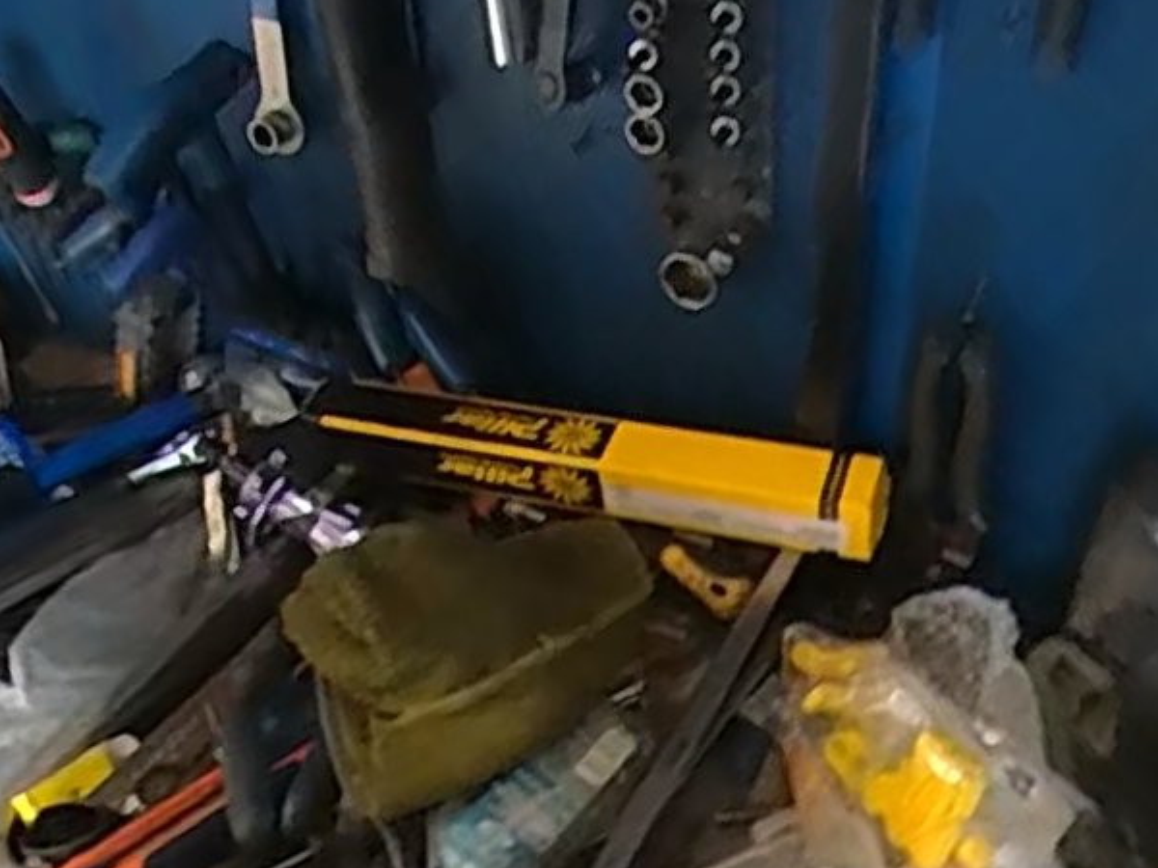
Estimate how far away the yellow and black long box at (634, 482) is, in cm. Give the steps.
Edges: (310, 419), (888, 511)
True size ≈ 34.4 cm
Size in pixels = sqrt((888 - 310)^2 + (511 - 419)^2) = 585 px
Focal length ≈ 1340 px
Distance = focal length * true size / size in pixels = 1340 * 34.4 / 585 = 78.8 cm
